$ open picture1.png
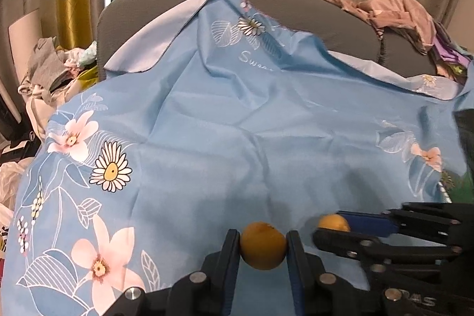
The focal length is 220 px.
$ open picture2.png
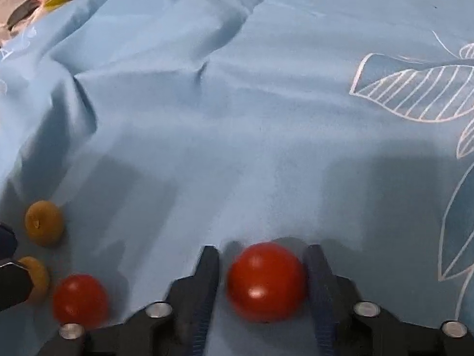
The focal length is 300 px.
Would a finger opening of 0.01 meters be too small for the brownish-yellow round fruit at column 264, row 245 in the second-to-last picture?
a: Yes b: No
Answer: a
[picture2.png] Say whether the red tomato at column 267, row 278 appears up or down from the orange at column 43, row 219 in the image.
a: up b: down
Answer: b
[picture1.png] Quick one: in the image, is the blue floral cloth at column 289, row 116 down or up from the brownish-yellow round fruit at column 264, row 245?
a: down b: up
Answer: b
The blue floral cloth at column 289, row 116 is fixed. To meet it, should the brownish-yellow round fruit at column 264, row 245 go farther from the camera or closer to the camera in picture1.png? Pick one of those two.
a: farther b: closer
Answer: a
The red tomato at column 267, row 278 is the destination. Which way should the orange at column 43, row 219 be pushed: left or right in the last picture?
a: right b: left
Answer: a
